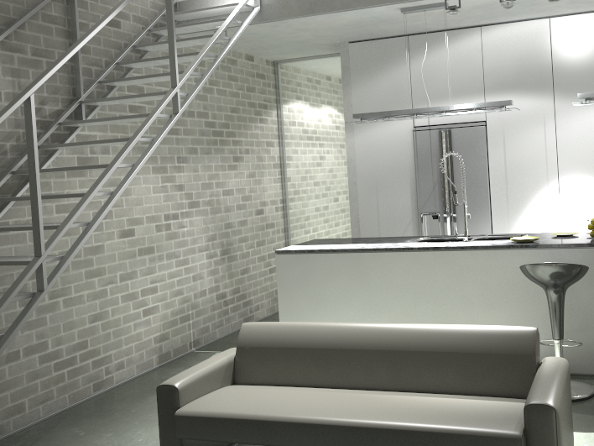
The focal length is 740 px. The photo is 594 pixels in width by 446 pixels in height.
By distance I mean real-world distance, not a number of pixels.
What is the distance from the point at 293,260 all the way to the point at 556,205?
2.77 metres

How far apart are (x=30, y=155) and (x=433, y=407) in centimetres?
251

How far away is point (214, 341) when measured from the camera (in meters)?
7.51

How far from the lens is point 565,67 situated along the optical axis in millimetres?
7029

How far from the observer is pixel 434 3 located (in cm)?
626

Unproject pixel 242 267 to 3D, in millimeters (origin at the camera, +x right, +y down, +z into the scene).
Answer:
(-589, 477, 8113)

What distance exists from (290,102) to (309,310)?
136 inches

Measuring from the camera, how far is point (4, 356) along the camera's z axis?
16.8 ft

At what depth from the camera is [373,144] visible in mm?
7891

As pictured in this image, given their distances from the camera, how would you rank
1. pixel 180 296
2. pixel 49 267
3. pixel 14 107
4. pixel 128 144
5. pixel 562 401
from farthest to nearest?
pixel 180 296, pixel 49 267, pixel 128 144, pixel 14 107, pixel 562 401

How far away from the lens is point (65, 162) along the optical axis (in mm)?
5671

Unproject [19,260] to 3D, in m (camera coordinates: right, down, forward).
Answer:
(-1.53, 0.20, 4.22)

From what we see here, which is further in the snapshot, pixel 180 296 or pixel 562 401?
pixel 180 296

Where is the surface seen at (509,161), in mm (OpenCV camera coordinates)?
(2130, -612, 7324)

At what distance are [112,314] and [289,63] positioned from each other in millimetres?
4086

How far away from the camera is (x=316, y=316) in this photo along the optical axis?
625cm

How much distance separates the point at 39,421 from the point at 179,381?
1775 mm

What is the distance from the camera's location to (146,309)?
6544 millimetres

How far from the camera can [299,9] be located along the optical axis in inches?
256

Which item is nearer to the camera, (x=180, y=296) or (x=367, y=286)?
(x=367, y=286)

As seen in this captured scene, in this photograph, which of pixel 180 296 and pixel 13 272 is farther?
pixel 180 296

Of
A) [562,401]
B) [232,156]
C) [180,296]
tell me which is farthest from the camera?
[232,156]

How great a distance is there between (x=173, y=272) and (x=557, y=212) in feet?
12.3
